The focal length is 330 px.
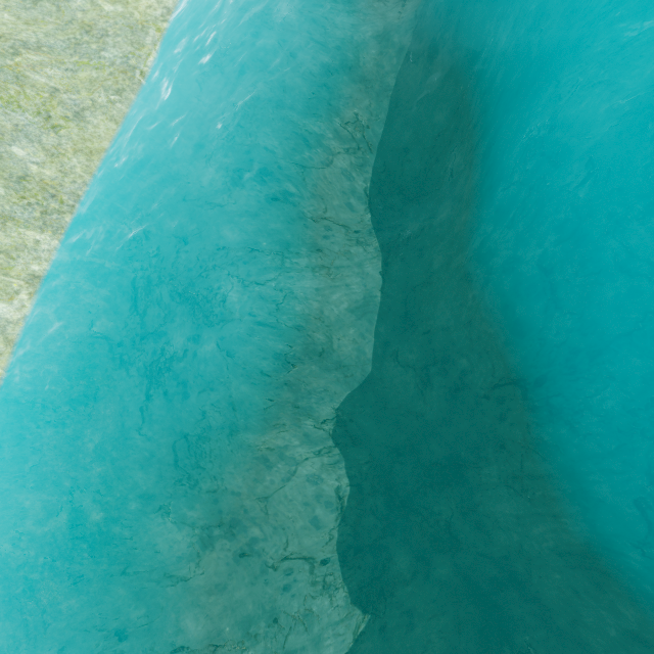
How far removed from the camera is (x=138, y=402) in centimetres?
948

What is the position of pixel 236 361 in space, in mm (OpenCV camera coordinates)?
(-2513, 951, 9086)

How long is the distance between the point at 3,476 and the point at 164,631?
5940 millimetres

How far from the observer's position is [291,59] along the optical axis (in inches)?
459

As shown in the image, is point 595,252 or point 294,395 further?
point 294,395

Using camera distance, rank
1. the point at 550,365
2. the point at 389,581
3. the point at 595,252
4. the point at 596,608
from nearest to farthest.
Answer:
the point at 595,252, the point at 550,365, the point at 596,608, the point at 389,581

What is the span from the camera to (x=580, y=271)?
515 cm

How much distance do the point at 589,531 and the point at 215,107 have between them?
48.5 ft

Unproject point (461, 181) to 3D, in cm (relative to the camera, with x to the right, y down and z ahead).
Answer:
(406, -440, 988)

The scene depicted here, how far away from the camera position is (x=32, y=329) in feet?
32.0

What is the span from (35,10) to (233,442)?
52.5 ft

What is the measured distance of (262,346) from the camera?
9.41 m

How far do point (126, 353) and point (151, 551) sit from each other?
5.68 m

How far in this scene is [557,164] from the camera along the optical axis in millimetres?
5570

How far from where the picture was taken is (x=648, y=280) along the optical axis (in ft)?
14.3

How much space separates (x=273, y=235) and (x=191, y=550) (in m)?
9.71

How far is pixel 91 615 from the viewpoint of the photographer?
850 cm

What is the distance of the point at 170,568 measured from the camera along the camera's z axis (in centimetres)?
922

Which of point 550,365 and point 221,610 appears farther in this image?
point 221,610

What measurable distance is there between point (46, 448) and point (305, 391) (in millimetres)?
7380

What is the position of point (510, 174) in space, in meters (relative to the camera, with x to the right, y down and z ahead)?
(3.74, -3.11, 6.66)

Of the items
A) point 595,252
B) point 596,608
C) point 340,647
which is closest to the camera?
point 595,252
